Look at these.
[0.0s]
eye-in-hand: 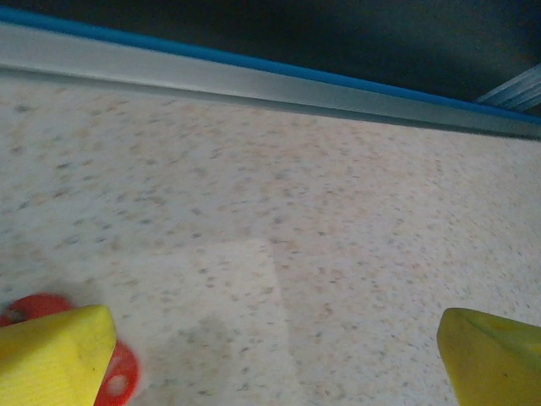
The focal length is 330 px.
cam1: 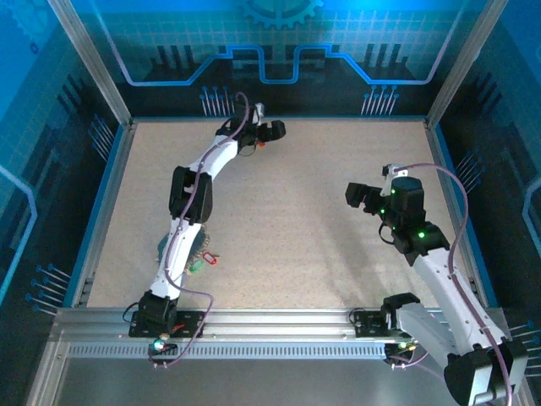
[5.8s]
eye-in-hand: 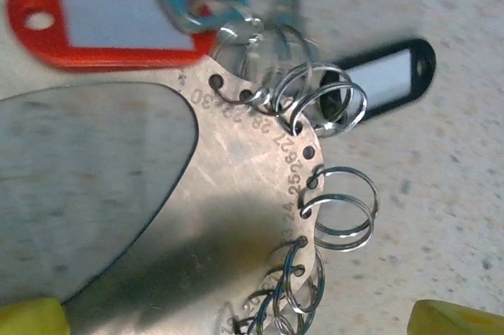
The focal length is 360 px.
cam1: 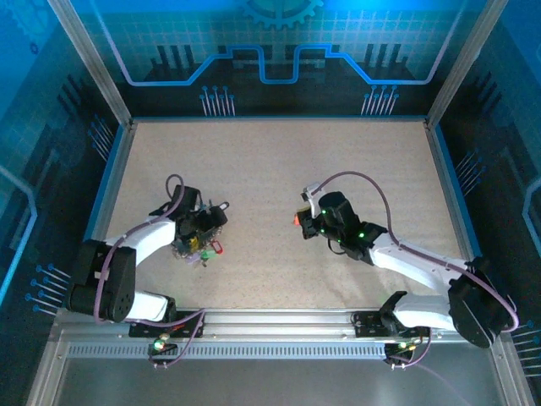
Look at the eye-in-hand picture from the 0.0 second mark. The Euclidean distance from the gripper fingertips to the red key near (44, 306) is 8 cm.
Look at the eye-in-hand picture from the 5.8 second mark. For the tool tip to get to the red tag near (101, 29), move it 3 cm to the left, 7 cm up and 3 cm forward.
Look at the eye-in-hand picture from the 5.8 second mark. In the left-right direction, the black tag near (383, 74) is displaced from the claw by 5 cm to the right.
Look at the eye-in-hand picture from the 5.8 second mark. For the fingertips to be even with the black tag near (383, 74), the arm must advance 6 cm.
